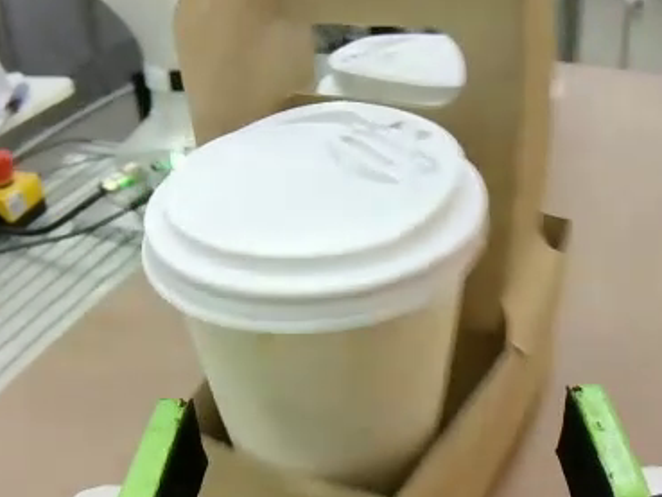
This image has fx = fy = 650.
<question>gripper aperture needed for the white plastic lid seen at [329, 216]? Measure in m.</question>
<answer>0.084 meters.</answer>
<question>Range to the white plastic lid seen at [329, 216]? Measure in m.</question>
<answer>0.146 meters.</answer>
